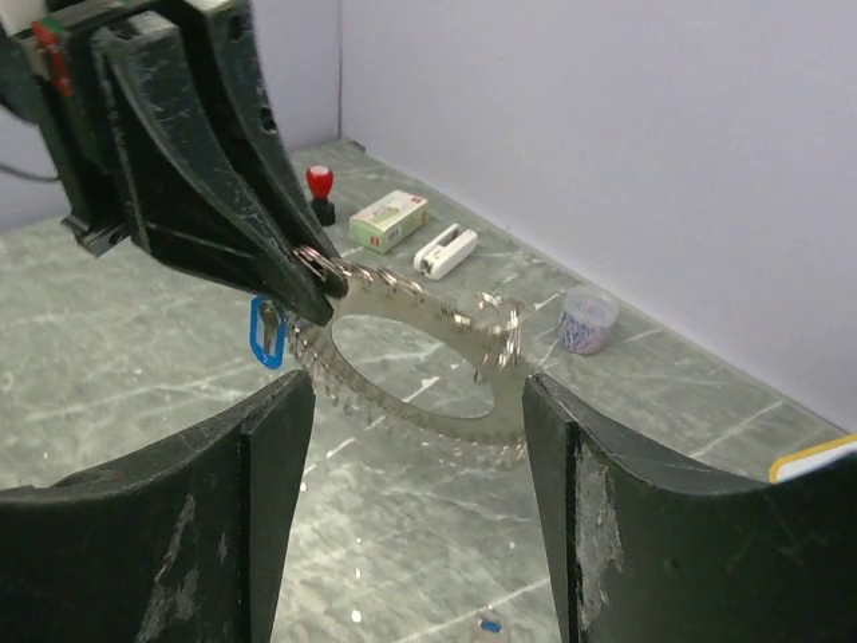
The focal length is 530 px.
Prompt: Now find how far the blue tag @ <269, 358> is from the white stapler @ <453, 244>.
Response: 45.2 centimeters.

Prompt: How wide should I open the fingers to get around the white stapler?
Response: 4.3 centimeters.

